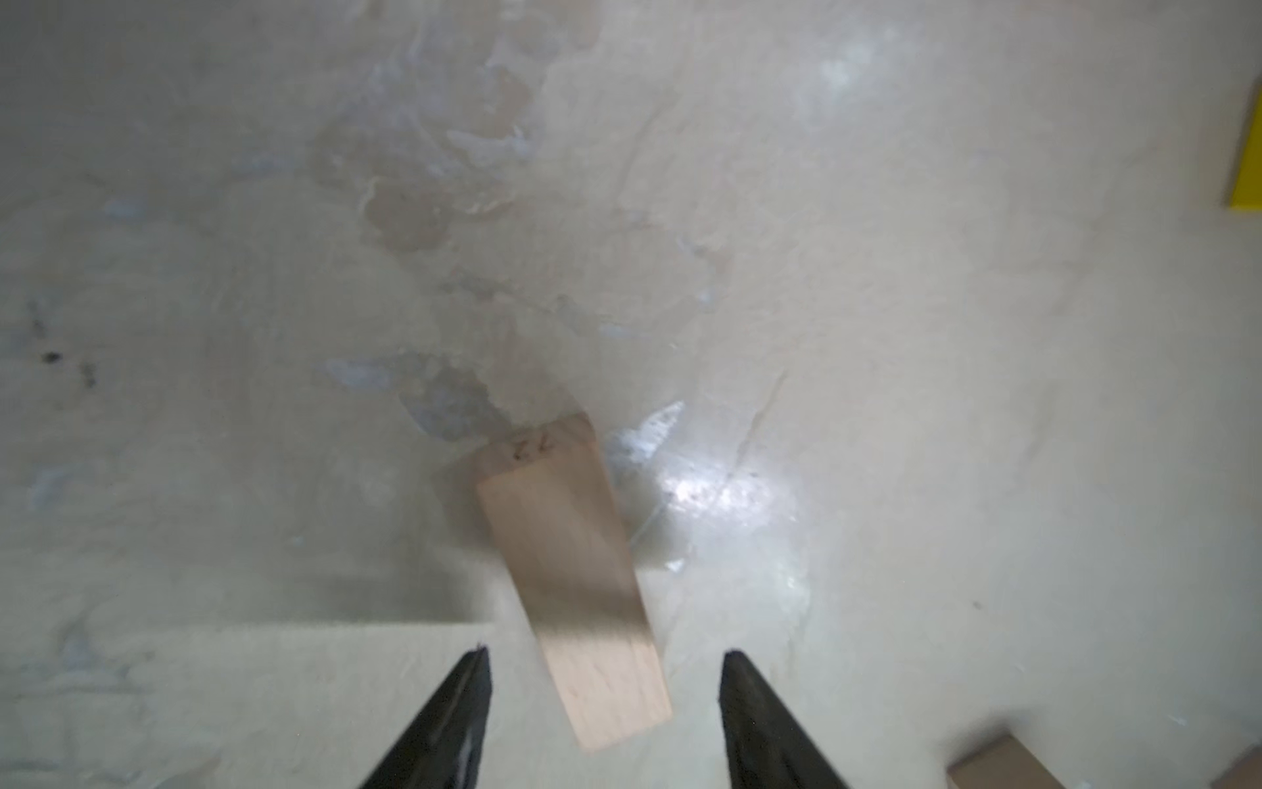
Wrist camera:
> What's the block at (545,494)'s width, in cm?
Best guess: 2.4 centimetres.
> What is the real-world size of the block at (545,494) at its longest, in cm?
I'd say 7.7 centimetres.
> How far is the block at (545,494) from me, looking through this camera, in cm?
Estimated at 8.7 centimetres.
